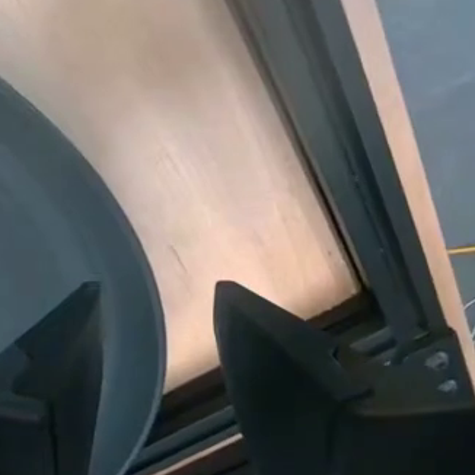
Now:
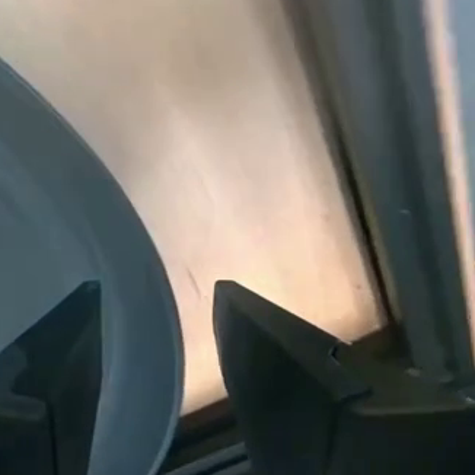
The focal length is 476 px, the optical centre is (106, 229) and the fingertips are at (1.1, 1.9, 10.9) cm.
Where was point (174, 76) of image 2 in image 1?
[139, 68]
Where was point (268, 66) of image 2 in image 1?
[221, 55]
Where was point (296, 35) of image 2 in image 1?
[240, 25]
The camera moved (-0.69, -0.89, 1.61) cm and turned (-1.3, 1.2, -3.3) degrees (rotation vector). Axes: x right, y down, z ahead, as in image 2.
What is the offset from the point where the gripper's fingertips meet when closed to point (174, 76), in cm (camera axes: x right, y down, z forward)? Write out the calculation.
Same point in image 1: (139, 68)
Lens distortion: small
With the camera's turn undone = (139, 68) rotated by (1.3, -1.2, 3.3) degrees = (139, 58)
Shift in x = 139 - 174 = -35 px
Pixels from centre = 139 - 106 = 33 px
Depth = (focal length × move right - pixels from centre × move ahead) / shift = (476 × (-0.69) - 33 × 1.61) / (-35) = (-328.44 - 53.13) / (-35) = -381.57 / (-35) = 10.9 cm
Right of the camera = (x - centre x) × depth / focal length = (174 - 106) × 10.9 / 476 = 1.6 cm
Down from the camera = (y - centre y) × depth / focal length = (76 - 229) × 10.9 / 476 = -3.5 cm
From the fingertips = (right, down, depth) - fingertips = (1.6, -3.5, 10.9) - (1.1, 1.9, 10.9) = (0.5, -5.4, 0.0) cm
Between the fingers? no
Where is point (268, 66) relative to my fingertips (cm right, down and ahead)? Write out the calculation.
Same point in image 1: (221, 55)
Lens distortion: small
With the camera's turn undone = (221, 55) rotated by (1.3, -1.2, 3.3) degrees = (222, 50)
Shift in x = 222 - 268 = -46 px
Pixels from centre = 222 - 106 = 116 px
Depth = (focal length × move right - pixels from centre × move ahead) / shift = (476 × (-0.69) - 116 × 1.61) / (-46) = (-328.44 - 186.76) / (-46) = -515.2 / (-46) = 11.2 cm
Right of the camera = (x - centre x) × depth / focal length = (268 - 106) × 11.2 / 476 = 3.8 cm
Down from the camera = (y - centre y) × depth / focal length = (66 - 229) × 11.2 / 476 = -3.8 cm
From the fingertips = (right, down, depth) - fingertips = (3.8, -3.8, 11.2) - (1.1, 1.9, 10.9) = (2.7, -5.7, 0.3) cm
Between the fingers? no
